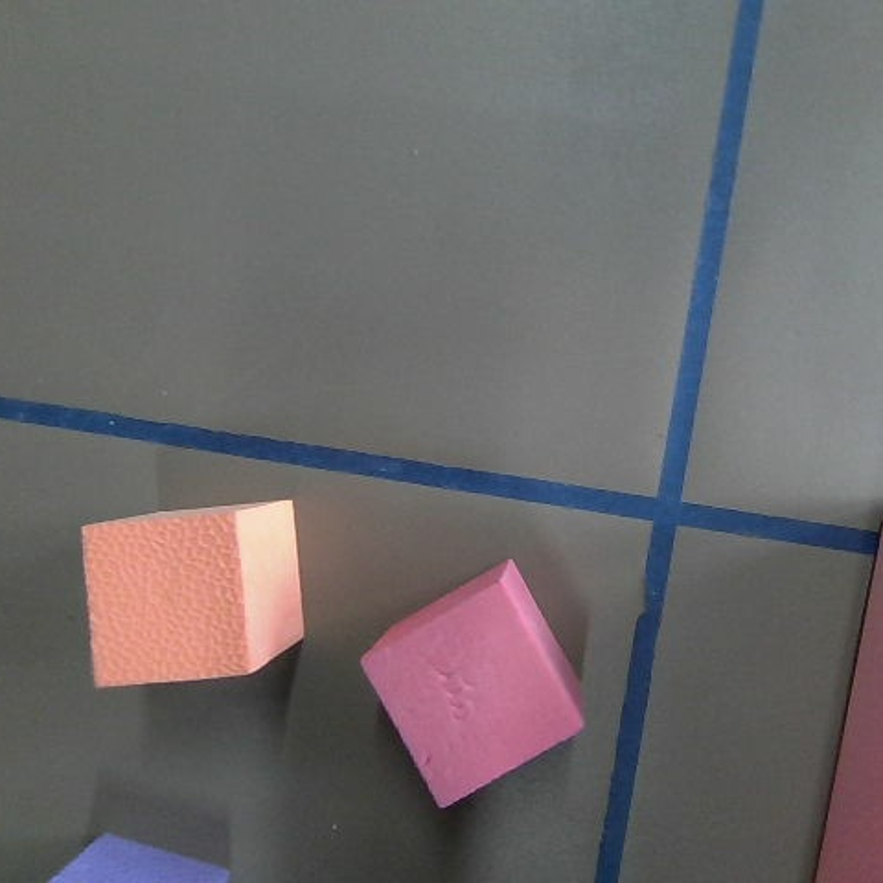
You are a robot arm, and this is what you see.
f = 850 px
[request] Is the block at (194, 587) small enough across to fit a 20 cm opening?
[reply] yes
